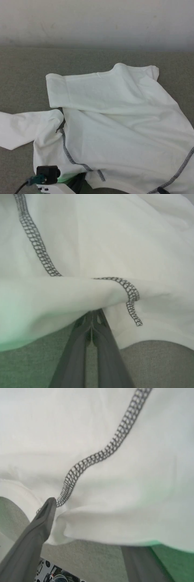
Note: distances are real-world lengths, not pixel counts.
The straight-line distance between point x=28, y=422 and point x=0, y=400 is 7.1 centimetres.
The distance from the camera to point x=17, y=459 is 12.4 centimetres.
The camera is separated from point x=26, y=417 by 12.7 centimetres.
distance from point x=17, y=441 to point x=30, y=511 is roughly 8.2 centimetres
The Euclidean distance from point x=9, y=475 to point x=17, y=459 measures 2.6 centimetres.
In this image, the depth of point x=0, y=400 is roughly 15.0 centimetres.
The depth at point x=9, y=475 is 13.7 centimetres.
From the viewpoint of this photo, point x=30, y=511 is 13.7 centimetres away.
